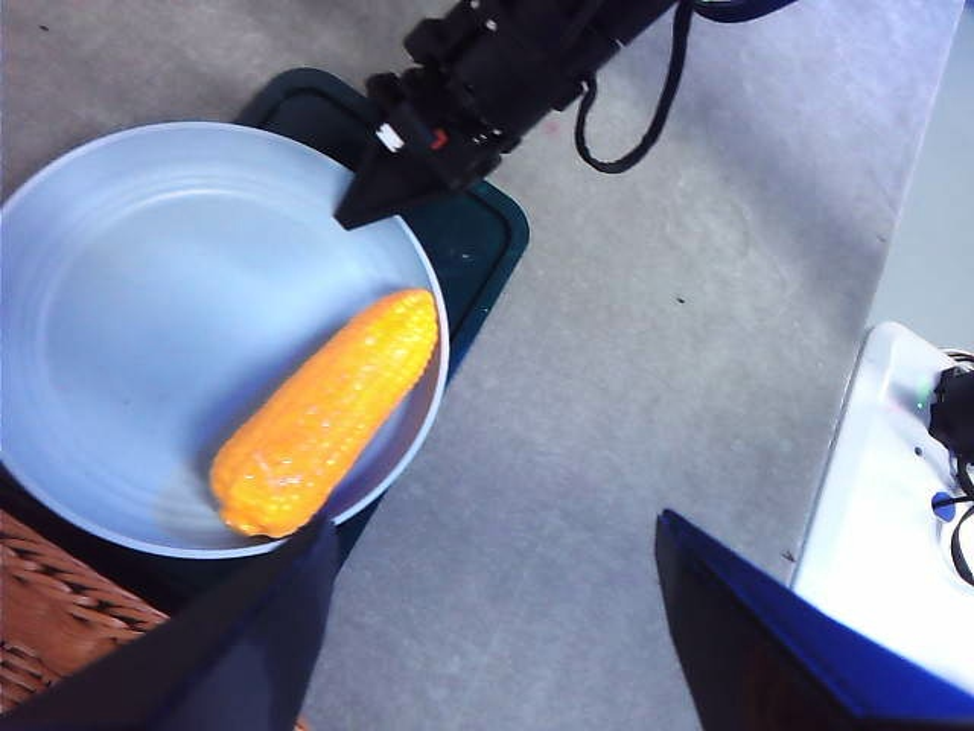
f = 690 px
Is the corn left or right of the robot hand? Tell me briefly.
Left, judging by the image.
Tell me the sideways distance I'd have to cover to line up with the plate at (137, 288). I need it in millimetres. Answer in a sentence.
That's 170mm to the left.
How far must the end effector move forward until its tips are level with the corn? I need it in millimetres. Tell me briefly.
The corn: 167mm.
How far should I advance the hand so its fingertips are level with the plate? I need it in millimetres. Tell me briefly.
212mm in the pointing direction.
